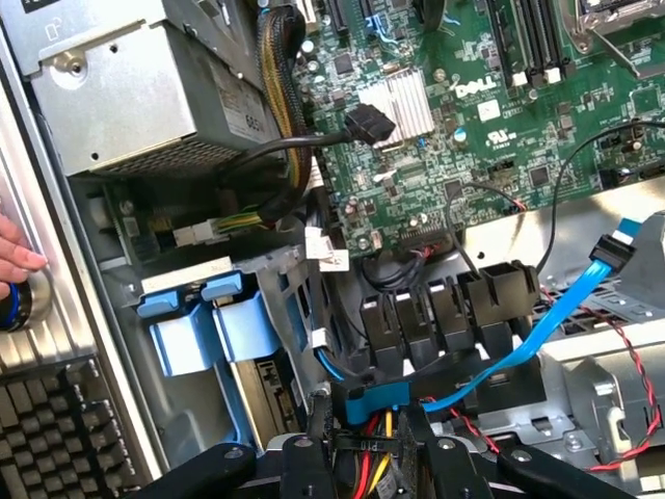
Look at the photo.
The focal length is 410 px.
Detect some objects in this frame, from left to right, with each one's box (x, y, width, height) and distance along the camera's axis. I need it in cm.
1. silver power supply: [0, 0, 278, 176], 16.1 cm
2. bundled power cable: [222, 5, 98, 222], 21.7 cm
3. green motherboard: [296, 0, 369, 257], 28.4 cm
4. silver heatsink: [358, 70, 77, 79], 28.1 cm
5. black plastic bracket: [360, 296, 43, 81], 23.8 cm
6. bundled power cable: [361, 248, 70, 45], 29.3 cm
7. black plastic bracket: [395, 291, 43, 79], 23.5 cm
8. black plastic bracket: [428, 278, 47, 73], 23.1 cm
9. black plastic bracket: [458, 261, 81, 97], 22.6 cm
10. black memory slot: [486, 0, 26, 87], 26.9 cm
11. black memory slot: [518, 0, 30, 73], 25.6 cm
12. black memory slot: [536, 0, 27, 67], 26.2 cm

